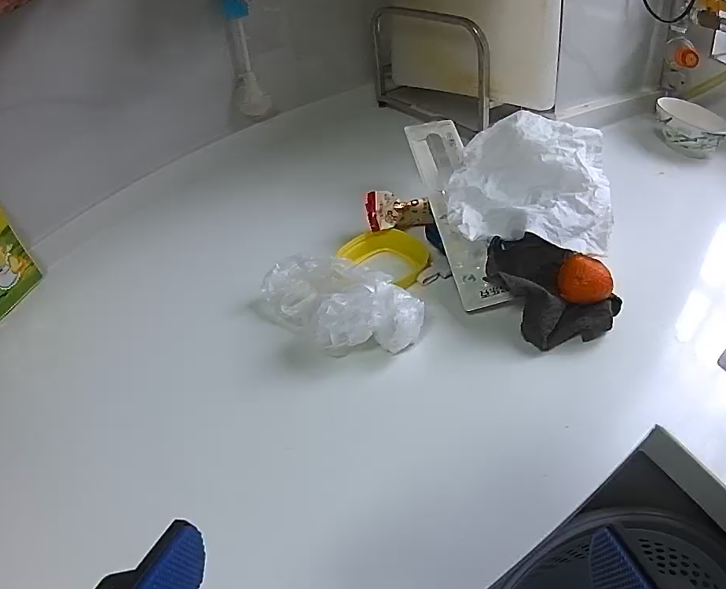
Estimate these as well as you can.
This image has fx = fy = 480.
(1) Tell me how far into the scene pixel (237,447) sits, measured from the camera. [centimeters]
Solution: Looks like 31.5 centimeters.
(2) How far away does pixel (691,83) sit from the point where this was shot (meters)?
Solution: Its depth is about 0.593 meters.
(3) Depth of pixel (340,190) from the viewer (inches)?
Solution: Roughly 21.2 inches.
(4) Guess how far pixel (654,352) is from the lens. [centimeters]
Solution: About 33.1 centimeters from the camera.
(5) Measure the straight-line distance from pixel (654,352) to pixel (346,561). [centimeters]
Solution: Somewhere around 28.2 centimeters.
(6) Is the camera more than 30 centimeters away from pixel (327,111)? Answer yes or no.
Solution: Yes.
